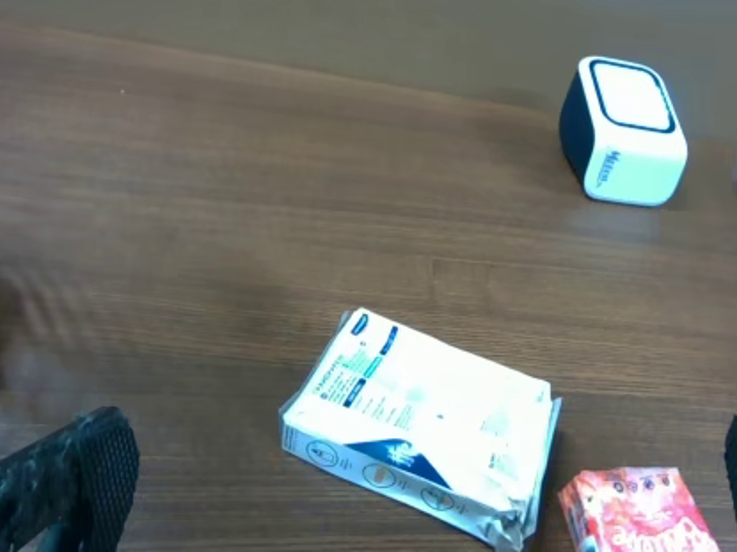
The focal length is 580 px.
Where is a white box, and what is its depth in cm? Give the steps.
Location: (423, 421)
Opposite edges: (312, 370), (542, 475)
Size in pixels = √((542 - 312)² + (475 - 370)²) = 253 px
Real size ≈ 11.2 cm
Distance = focal length · real size / size in pixels = 580 · 11.2 / 253 = 25.7 cm
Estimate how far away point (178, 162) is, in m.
0.419
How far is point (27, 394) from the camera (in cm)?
25.4
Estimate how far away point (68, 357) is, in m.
0.273
